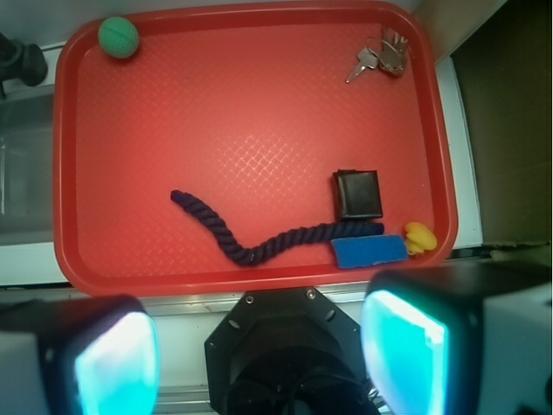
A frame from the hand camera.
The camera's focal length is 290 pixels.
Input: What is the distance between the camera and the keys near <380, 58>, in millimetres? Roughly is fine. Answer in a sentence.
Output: In this image, the depth of the keys near <380, 58> is roughly 301 mm.
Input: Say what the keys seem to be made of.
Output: The keys seem to be made of metal.
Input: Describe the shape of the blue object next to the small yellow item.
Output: It is roughly rectangular.
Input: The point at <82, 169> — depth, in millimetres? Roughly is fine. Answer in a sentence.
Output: The distance from the camera to the point at <82, 169> is 290 mm.
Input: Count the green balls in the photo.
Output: There is one green ball.
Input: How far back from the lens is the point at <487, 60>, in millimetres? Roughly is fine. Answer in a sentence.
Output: From where the picture was taken, the point at <487, 60> is about 265 mm away.
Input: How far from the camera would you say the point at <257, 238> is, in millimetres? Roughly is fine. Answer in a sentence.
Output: The point at <257, 238> appears at a camera distance of 289 mm.
